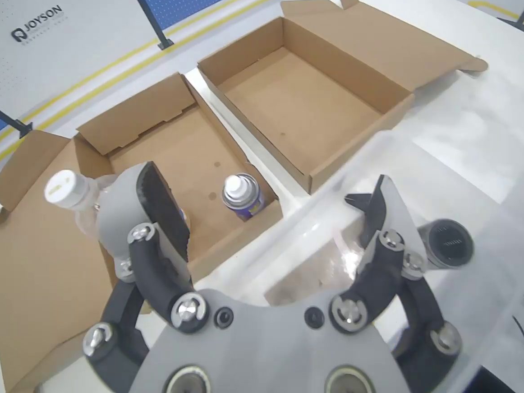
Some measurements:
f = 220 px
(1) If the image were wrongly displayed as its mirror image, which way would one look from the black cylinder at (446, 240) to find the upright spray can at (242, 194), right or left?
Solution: right
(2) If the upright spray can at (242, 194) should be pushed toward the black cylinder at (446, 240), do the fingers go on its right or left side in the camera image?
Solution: left
